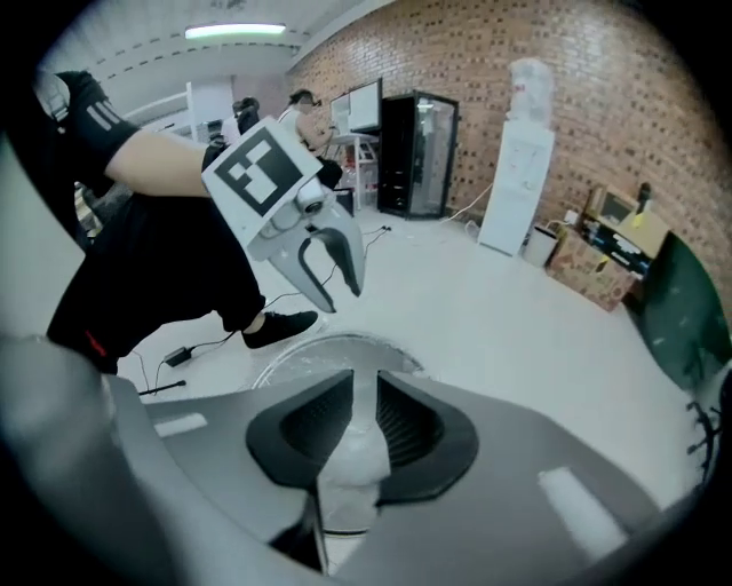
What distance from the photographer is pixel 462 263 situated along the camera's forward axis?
36.52 inches

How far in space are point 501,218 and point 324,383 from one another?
1.364m

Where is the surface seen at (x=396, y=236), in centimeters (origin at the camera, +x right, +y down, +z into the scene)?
(22.0, -37.0, 121.6)

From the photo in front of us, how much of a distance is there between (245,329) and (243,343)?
17.0 cm

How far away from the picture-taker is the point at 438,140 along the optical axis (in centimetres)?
108.7

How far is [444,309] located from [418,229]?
2.803ft

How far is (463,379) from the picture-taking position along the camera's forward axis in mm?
450

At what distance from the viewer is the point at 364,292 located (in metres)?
0.764

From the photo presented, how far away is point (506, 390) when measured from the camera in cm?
39.9

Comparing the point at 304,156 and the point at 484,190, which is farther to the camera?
the point at 484,190

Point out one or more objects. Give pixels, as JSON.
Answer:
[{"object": "clear bag film", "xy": [357, 442]}]

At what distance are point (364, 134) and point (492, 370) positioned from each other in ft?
6.375

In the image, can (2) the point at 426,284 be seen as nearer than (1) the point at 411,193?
Yes

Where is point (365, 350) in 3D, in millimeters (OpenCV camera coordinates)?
(-1, 95, 248)

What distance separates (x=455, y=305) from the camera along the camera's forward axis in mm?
686

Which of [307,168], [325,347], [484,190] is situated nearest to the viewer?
[307,168]

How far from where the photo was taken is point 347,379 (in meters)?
0.100

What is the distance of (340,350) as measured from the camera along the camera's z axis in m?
0.252
